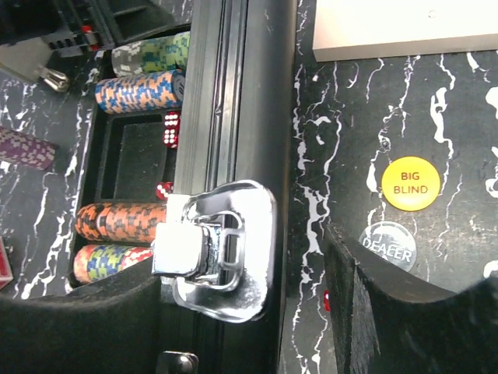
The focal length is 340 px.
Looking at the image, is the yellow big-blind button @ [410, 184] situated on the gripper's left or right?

Right

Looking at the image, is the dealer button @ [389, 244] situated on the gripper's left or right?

Right

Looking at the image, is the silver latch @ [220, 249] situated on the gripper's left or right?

Left

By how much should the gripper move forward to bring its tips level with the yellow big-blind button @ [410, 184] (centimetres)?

Approx. 11.0 cm

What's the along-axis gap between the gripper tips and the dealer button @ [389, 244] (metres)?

Approx. 0.068 m

